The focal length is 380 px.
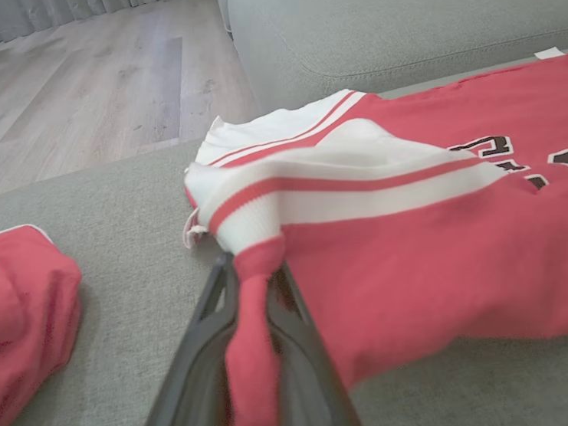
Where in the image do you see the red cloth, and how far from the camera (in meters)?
(250, 339), 0.076 meters

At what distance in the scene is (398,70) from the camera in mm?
504

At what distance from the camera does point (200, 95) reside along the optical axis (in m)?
1.383

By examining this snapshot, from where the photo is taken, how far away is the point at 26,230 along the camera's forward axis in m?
0.238

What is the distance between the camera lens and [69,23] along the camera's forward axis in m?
2.955

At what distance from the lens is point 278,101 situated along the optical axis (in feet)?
2.066

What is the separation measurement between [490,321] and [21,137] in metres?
1.639

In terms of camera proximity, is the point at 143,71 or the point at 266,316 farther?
the point at 143,71

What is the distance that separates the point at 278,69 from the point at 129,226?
18.55 inches

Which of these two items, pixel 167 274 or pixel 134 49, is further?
pixel 134 49

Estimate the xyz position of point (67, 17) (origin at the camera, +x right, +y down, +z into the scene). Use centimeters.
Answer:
(-176.3, -160.9, 295.0)

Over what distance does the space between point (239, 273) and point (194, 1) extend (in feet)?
10.313

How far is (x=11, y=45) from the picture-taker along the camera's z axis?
2.717 metres

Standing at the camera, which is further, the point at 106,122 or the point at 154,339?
the point at 106,122

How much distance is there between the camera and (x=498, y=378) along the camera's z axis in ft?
0.464

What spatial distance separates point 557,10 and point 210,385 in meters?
0.679

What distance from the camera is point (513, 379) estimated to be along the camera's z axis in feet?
0.461

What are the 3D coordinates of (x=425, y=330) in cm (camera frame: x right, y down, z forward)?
(4.3, 3.6, 11.7)
